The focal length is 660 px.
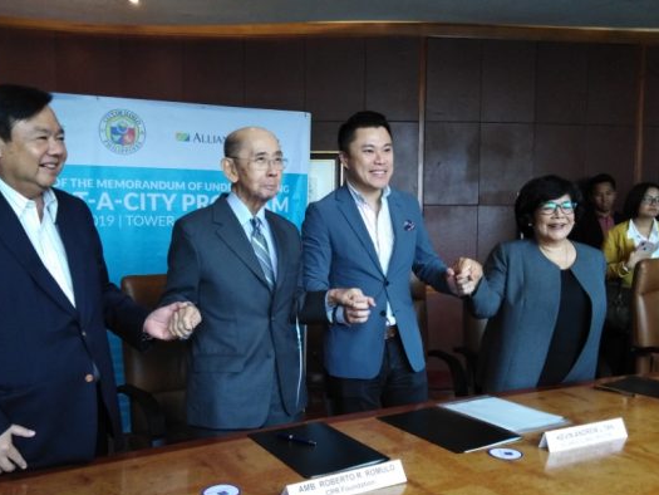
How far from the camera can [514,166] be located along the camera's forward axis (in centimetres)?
613

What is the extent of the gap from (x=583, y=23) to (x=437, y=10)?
55.8 inches

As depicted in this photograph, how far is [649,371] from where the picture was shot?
343 cm

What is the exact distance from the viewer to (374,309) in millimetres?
2456

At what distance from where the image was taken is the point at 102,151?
3.81 meters

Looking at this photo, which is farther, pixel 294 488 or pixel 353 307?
pixel 353 307

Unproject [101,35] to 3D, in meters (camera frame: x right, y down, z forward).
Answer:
(-1.96, -1.81, 5.64)

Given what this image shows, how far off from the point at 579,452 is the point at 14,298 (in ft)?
4.74

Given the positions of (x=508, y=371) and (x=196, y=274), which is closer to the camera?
(x=196, y=274)

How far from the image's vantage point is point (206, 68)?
5.80m

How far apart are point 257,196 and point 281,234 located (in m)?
0.18

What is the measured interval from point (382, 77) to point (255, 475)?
5.01 metres

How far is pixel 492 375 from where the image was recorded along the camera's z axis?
8.44ft

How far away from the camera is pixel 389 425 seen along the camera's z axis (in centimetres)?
172

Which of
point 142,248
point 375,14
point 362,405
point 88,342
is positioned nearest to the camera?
point 88,342

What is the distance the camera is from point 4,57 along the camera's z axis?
17.7 ft

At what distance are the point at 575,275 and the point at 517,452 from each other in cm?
121

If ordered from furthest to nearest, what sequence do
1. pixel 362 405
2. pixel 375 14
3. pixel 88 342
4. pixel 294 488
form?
pixel 375 14 > pixel 362 405 > pixel 88 342 > pixel 294 488

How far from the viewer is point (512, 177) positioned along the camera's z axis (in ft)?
20.1

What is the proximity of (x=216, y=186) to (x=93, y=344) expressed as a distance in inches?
97.8

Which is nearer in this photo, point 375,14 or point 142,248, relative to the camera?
point 142,248

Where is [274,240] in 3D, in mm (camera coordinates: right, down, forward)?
(-188, -23, 2234)

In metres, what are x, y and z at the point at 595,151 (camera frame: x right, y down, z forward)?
(2.47, -0.89, 6.27)
